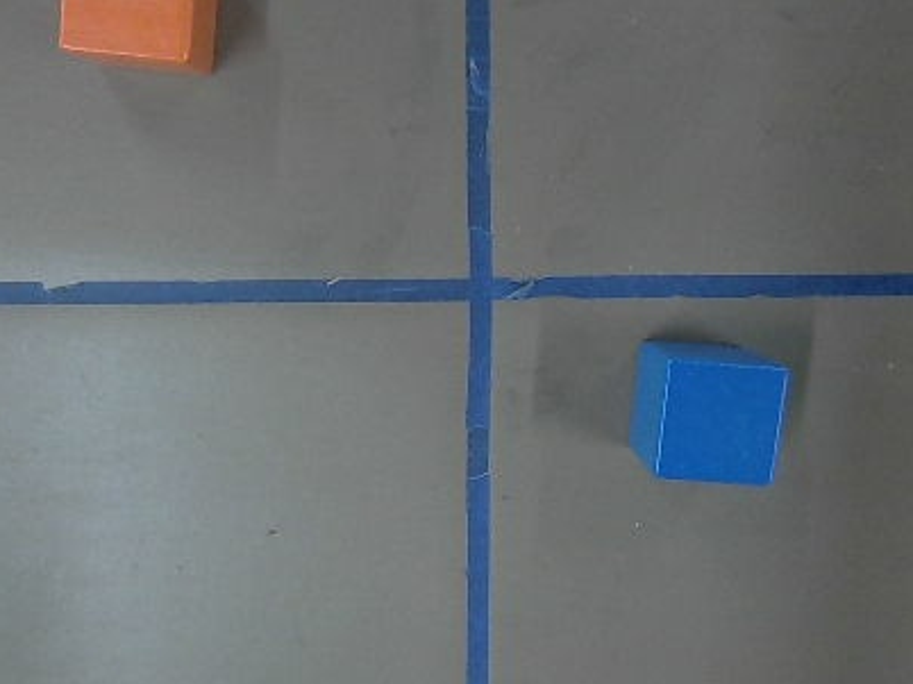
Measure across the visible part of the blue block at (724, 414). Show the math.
Real span ≈ 6.2 cm
Endpoints: (633, 407), (783, 419)
Span in the image = sqrt((783 - 633)^2 + (419 - 407)^2) = 150 px
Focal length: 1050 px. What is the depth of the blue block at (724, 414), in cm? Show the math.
Depth = focal length * real span / span in the image = 1050 * 6.2 / 150 = 43.4 cm
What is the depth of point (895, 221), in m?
0.458
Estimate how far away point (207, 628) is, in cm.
48.4
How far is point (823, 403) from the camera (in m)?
0.470
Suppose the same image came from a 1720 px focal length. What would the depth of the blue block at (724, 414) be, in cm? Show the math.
Depth = focal length * real span / span in the image = 1720 * 6.2 / 150 = 71.1 cm
